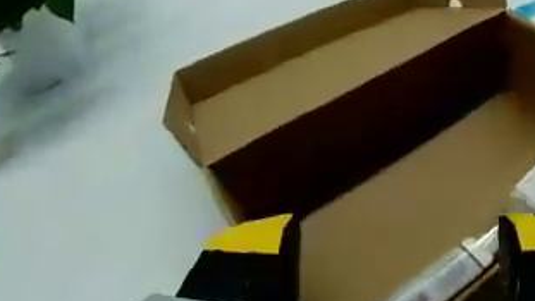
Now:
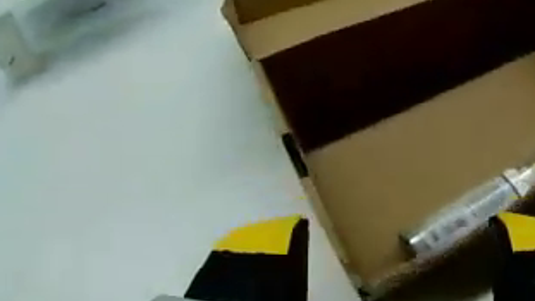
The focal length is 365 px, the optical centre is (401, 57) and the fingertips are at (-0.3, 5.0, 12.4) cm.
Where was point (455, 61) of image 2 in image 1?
[406, 126]
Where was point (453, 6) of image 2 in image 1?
[401, 72]
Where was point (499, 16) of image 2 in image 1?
[447, 76]
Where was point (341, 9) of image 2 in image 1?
[289, 81]
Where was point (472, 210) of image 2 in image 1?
[432, 283]
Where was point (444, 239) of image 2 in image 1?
out of view
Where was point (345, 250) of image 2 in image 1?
out of view
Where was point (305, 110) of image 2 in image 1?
[259, 195]
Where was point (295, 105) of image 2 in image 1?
[247, 192]
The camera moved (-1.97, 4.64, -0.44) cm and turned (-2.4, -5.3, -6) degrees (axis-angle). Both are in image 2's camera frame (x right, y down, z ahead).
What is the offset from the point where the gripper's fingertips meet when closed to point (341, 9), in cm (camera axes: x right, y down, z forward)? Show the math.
Match in image 1: (289, 81)
Lens distortion: small
Corrected for the turn = (289, 81) rotated by (2.4, 5.3, 6) degrees = (324, 56)
Shift in y = 56 - 9 = 47 px
Pixels from centre = 56 - 57 = -1 px
Depth = (focal length * move down - pixels from centre * move ahead) / shift = (365 * 4.64 - (-1) * (-0.44)) / 47 = (1693.6 - 0.44) / 47 = 1693.16 / 47 = 36.0 cm
Right of the camera = (x - centre x) * depth / focal length = (341 - 401) * 36.0 / 365 = -5.9 cm
Down from the camera = (y - centre y) * depth / focal length = (9 - 57) * 36.0 / 365 = -4.7 cm
From the fingertips = (right, down, depth) - fingertips = (-5.9, -4.7, 36.0) - (-0.3, 5.0, 12.4) = (-5.6, -9.7, 23.6) cm
Between the fingers? no
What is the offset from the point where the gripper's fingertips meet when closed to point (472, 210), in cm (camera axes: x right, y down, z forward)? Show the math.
Match in image 1: (432, 283)
Lens distortion: too large to triangulate
Estimated depth ≈ 21.5 cm
Right of the camera ≈ 4.5 cm
Down from the camera ≈ 9.8 cm
From the fingertips = (right, down, depth) - fingertips = (4.5, 9.8, 21.5) - (-0.3, 5.0, 12.4) = (4.8, 4.8, 9.1) cm
Between the fingers? no
